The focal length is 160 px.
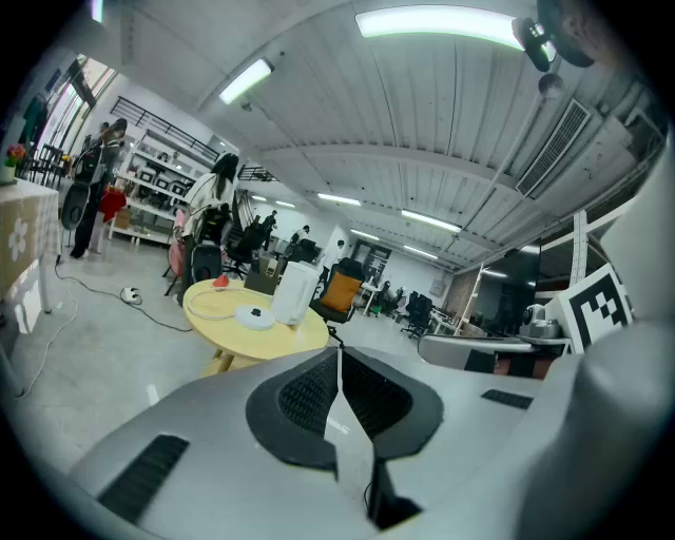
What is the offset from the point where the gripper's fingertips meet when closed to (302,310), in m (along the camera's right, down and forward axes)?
(-0.140, 0.100, 0.459)

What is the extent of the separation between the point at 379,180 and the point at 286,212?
3415 mm

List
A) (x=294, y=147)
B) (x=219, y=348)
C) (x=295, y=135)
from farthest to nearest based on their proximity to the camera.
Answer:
1. (x=294, y=147)
2. (x=295, y=135)
3. (x=219, y=348)

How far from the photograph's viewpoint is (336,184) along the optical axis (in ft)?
12.259

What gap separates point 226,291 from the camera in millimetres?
588

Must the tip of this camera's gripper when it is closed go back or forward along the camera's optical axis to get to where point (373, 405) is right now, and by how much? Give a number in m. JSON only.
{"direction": "back", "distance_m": 0.041}

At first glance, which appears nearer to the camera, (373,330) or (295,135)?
(295,135)

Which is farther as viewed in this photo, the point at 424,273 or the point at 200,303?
the point at 424,273

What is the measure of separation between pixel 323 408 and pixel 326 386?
1.5 cm

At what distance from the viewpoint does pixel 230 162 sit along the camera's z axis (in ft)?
3.652

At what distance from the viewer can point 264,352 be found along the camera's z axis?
0.376m

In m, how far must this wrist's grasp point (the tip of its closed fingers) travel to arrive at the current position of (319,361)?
0.030

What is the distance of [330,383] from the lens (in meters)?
0.091

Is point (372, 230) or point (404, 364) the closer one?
point (404, 364)

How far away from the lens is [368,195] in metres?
3.692

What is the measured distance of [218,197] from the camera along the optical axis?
1086 mm

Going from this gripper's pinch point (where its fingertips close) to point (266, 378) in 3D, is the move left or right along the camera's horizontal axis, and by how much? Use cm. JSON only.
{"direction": "left", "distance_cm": 4.2}

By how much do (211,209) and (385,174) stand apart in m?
2.772

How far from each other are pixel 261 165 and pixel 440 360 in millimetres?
4660

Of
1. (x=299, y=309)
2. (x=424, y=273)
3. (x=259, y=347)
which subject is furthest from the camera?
(x=424, y=273)

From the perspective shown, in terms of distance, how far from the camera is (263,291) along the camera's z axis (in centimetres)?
76.6

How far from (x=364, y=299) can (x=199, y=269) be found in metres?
3.849

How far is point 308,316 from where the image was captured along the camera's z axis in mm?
737

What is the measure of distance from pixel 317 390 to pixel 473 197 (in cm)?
318.5

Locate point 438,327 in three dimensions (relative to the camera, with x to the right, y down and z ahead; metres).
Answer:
(2.348, 1.368, 3.249)

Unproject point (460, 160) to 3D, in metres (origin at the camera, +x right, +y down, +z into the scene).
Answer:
(1.567, -1.392, 1.500)

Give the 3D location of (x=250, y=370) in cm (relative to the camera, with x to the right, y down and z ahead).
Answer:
(-4.4, 5.2, 6.7)
